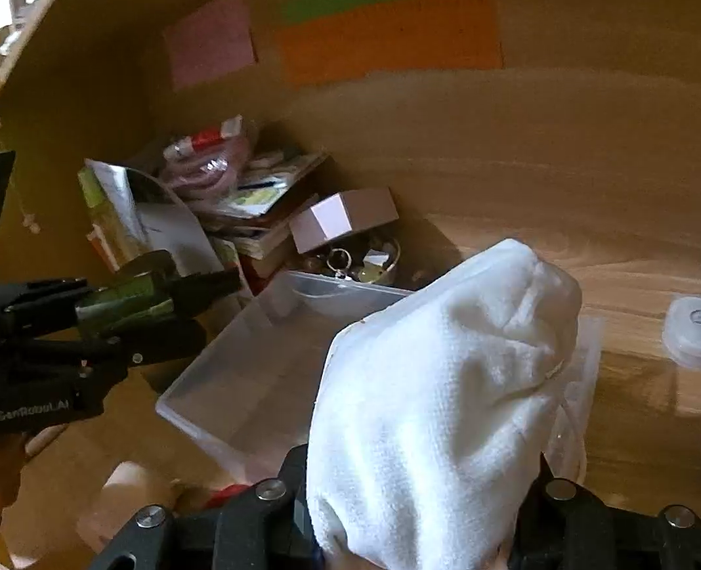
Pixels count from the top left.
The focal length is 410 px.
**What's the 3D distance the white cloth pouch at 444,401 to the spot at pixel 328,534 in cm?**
about 3.5 centimetres

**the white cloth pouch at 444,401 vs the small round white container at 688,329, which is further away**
the small round white container

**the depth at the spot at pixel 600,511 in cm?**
about 6.0 centimetres

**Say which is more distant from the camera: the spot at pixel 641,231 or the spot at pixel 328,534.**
the spot at pixel 641,231

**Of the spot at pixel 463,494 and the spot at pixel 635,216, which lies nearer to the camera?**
the spot at pixel 463,494

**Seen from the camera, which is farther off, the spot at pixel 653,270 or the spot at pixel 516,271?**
the spot at pixel 653,270

